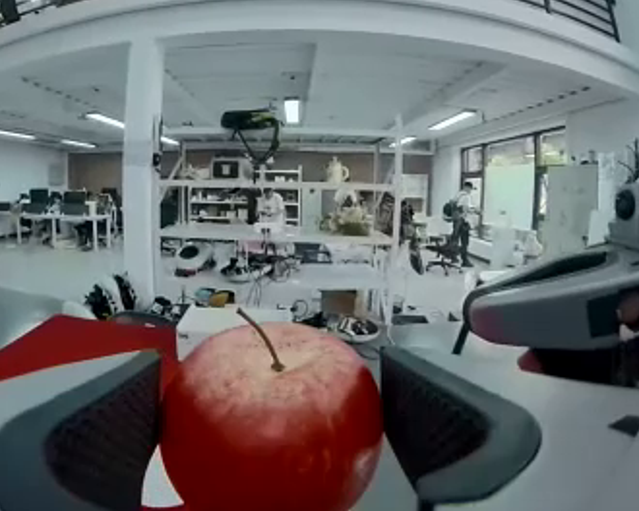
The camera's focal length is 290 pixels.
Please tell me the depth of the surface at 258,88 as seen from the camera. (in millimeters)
It's roughly 3697 millimeters from the lens.
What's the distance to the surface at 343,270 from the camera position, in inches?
Roughly 110.8 inches.
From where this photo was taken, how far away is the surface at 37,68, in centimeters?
177.9 centimeters, roughly.
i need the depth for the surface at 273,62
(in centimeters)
The surface at 273,62 sits about 292.1 centimeters away.
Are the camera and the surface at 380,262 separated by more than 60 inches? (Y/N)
Y.
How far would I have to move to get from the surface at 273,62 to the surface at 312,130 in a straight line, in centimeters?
I get 157.0 centimeters.
